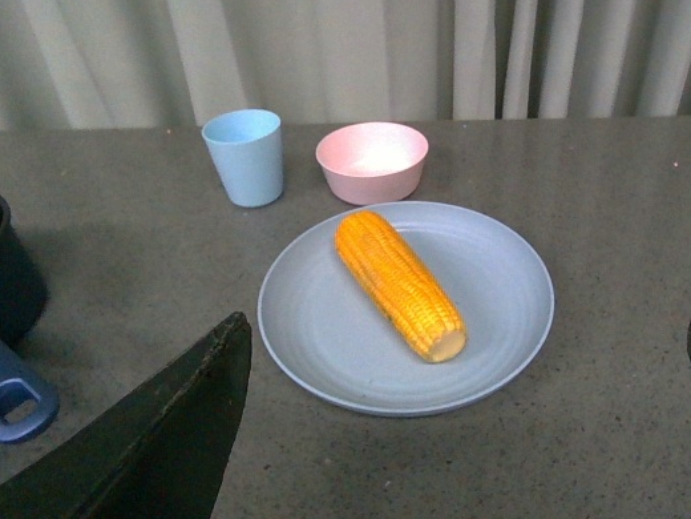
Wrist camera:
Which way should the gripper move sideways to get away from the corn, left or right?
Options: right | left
right
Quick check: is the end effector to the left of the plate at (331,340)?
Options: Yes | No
No
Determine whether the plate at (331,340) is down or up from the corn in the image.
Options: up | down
down
